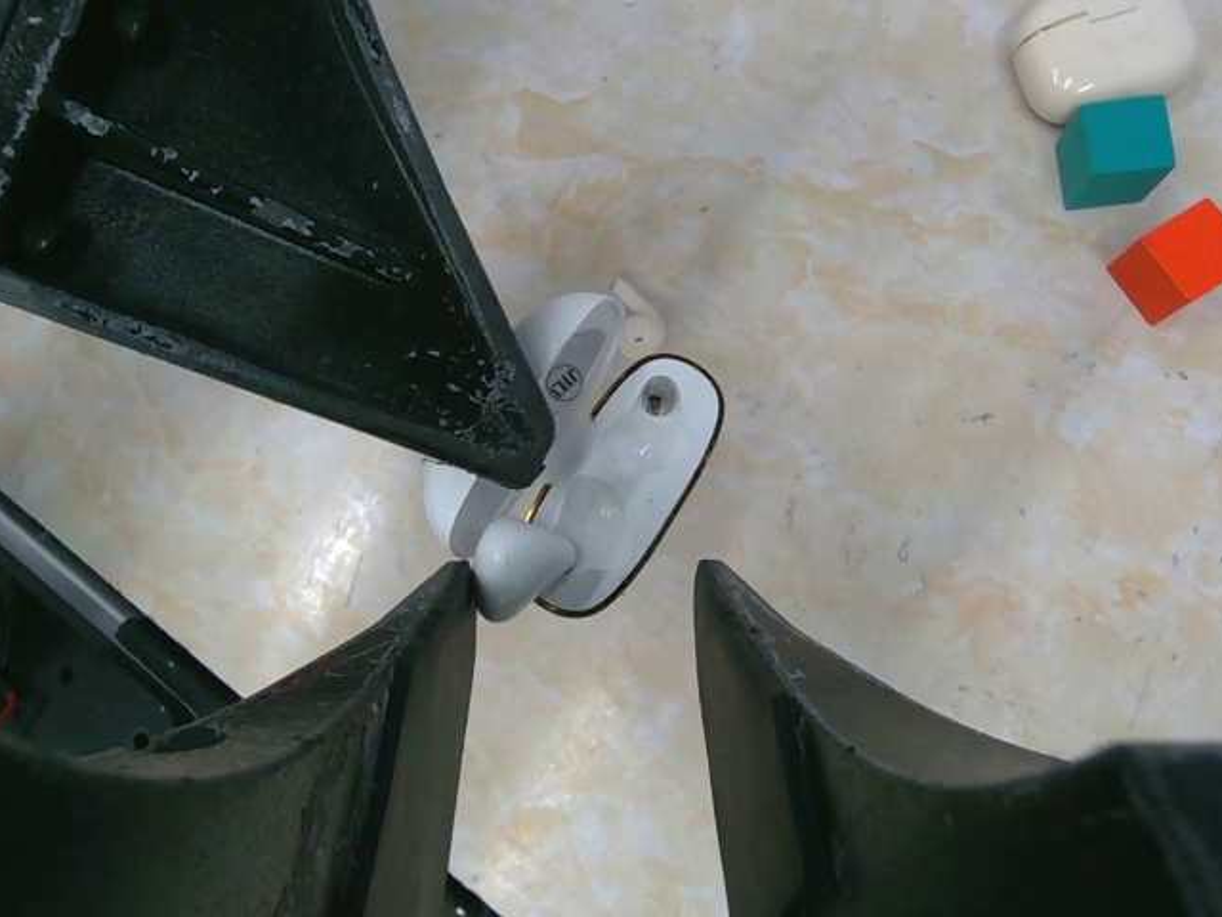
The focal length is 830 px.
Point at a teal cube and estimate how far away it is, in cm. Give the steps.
Position in the image: (1116, 144)
Endpoints: (1108, 101), (1122, 203)
Apparent size = √((1122 − 1108)² + (203 − 101)²) = 103 px
Physical size ≈ 3.3 cm
Distance = focal length × physical size / apparent size = 830 × 3.3 / 103 = 26.6 cm
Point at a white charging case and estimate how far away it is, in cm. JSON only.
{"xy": [1098, 48], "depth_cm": 26.7}
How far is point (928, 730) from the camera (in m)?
0.077
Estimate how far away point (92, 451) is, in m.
0.328
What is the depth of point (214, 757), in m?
0.065
